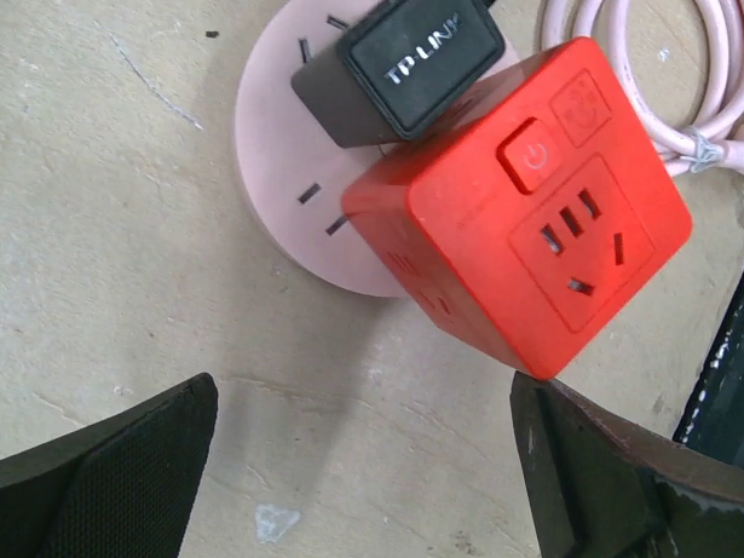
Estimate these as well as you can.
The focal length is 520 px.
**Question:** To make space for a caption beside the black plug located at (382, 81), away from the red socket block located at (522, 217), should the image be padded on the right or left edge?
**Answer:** left

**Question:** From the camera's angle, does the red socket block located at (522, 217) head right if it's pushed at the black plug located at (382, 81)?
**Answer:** no

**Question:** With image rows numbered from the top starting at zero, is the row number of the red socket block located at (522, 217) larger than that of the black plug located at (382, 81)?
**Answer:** yes

